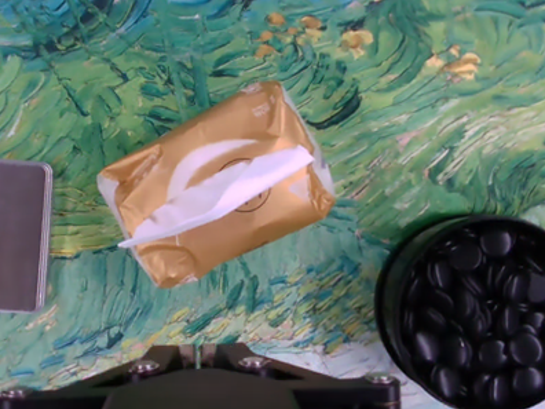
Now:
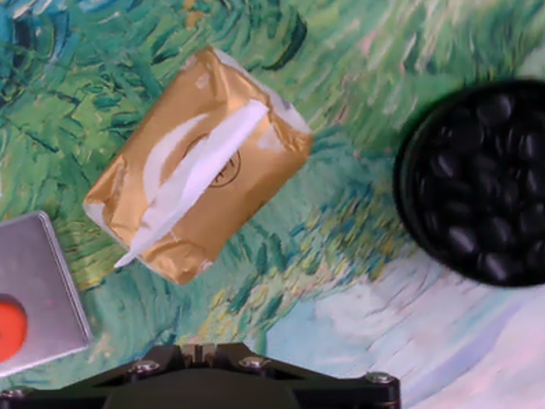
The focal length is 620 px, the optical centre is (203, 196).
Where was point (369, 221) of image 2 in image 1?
[344, 298]
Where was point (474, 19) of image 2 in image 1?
[501, 158]
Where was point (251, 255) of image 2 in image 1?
[226, 287]
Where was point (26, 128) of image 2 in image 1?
[66, 82]
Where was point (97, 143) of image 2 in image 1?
[127, 125]
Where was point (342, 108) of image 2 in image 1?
[361, 186]
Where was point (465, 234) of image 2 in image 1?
[429, 343]
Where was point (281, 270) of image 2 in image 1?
[248, 312]
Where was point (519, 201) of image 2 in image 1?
[487, 332]
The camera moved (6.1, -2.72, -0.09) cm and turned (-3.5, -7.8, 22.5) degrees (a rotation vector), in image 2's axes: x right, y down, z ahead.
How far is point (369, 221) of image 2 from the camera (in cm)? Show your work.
Match in image 1: (344, 298)
Lens distortion: small
Without the rotation = (344, 298) rotated by (3.5, 7.8, -22.5) degrees = (456, 183)
Shift in x = 456 - 369 = 87 px
Pixels from centre = 456 - 203 = 253 px
Depth = (focal length · move right - pixels from centre · move ahead) / shift = (620 · 6.1 - 253 · (-0.09)) / 87 = (3782 - (-22.77)) / 87 = 3804.77 / 87 = 43.7 cm
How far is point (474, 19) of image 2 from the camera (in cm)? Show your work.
Match in image 1: (501, 158)
Lens distortion: small
Without the rotation = (501, 158) rotated by (3.5, 7.8, -22.5) degrees = (565, -22)
Shift in x = 565 - 474 = 91 px
Pixels from centre = 565 - 203 = 362 px
Depth = (focal length · move right - pixels from centre · move ahead) / shift = (620 · 6.1 - 362 · (-0.09)) / 91 = (3782 - (-32.58)) / 91 = 3814.58 / 91 = 41.9 cm
